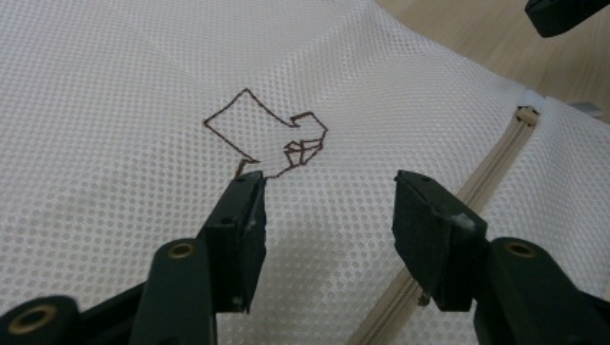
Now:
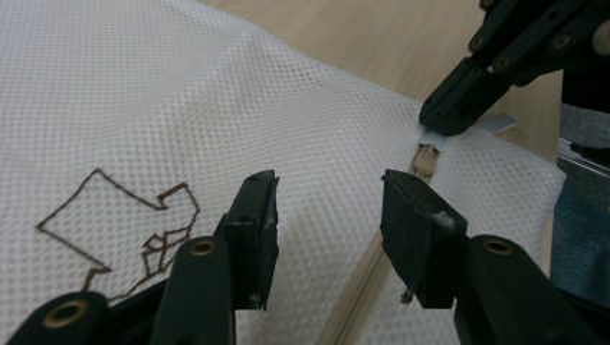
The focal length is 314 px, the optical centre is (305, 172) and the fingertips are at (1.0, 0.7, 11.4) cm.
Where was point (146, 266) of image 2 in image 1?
[289, 160]
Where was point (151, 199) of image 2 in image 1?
[285, 118]
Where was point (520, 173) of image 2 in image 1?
out of view
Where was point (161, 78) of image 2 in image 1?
[292, 30]
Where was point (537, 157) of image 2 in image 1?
out of view
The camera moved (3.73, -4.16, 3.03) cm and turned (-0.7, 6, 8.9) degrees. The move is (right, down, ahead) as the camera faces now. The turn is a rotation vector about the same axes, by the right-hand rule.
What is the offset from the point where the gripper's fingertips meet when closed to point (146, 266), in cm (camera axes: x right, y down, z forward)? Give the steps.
Match in image 1: (289, 160)
Lens distortion: small
Corrected for the turn = (289, 160) rotated by (0.7, -6, -8.9) degrees = (254, 161)
Disparity in x = 254 - 146 = 108 px
Pixels from centre = 254 - 305 = -51 px
Depth = (focal length * move right - pixels from centre * move ahead) / disparity = (314 * 3.73 - (-51) * 3.03) / 108 = (1171.22 - (-154.53)) / 108 = 1325.75 / 108 = 12.3 cm
Right of the camera = (x - centre x) * depth / focal length = (146 - 305) * 12.3 / 314 = -6.2 cm
Down from the camera = (y - centre y) * depth / focal length = (266 - 172) * 12.3 / 314 = 3.7 cm
Offset = (right, down, depth) - fingertips = (-6.2, 3.7, 12.3) - (1.0, 0.7, 11.4) = (-7.2, 3.0, 0.9) cm
Between the fingers? no
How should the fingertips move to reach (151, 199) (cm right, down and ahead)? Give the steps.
Match in image 1: (285, 118)
Lens distortion: small
Corrected for the turn = (285, 118) rotated by (0.7, -6, -8.9) degrees = (243, 120)
Disparity in x = 243 - 151 = 92 px
Pixels from centre = 243 - 305 = -62 px
Depth = (focal length * move right - pixels from centre * move ahead) / disparity = (314 * 3.73 - (-62) * 3.03) / 92 = (1171.22 - (-187.86)) / 92 = 1359.08 / 92 = 14.8 cm
Right of the camera = (x - centre x) * depth / focal length = (151 - 305) * 14.8 / 314 = -7.3 cm
Down from the camera = (y - centre y) * depth / focal length = (199 - 172) * 14.8 / 314 = 1.3 cm
Offset = (right, down, depth) - fingertips = (-7.3, 1.3, 14.8) - (1.0, 0.7, 11.4) = (-8.3, 0.6, 3.4) cm
Between the fingers? no
